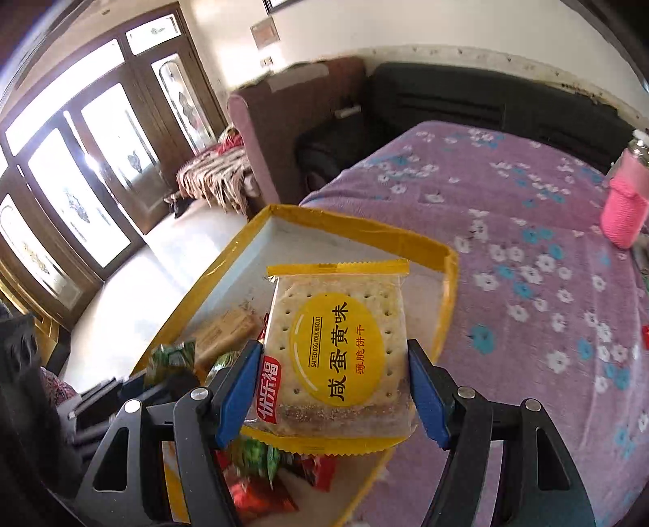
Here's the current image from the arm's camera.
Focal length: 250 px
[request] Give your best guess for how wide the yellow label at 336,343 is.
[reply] 4.0 cm
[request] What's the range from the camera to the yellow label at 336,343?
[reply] It's roughly 10.5 cm from the lens.
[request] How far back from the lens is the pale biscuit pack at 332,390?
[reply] The camera is 9.4 cm from the pale biscuit pack at 332,390.
